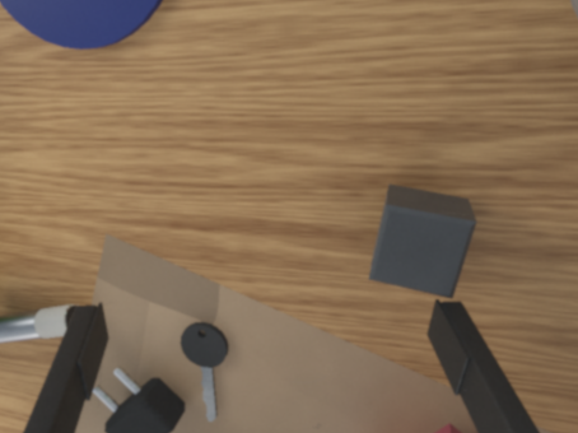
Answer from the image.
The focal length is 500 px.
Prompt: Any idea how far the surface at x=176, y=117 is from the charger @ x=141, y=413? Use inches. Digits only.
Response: 5.3

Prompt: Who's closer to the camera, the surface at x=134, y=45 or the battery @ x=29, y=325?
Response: surface at x=134, y=45

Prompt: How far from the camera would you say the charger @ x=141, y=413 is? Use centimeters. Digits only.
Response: 22.3

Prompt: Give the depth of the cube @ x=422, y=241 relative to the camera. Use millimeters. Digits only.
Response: 161

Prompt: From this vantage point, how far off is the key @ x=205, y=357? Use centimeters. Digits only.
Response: 22.4

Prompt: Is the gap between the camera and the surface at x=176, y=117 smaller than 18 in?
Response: yes

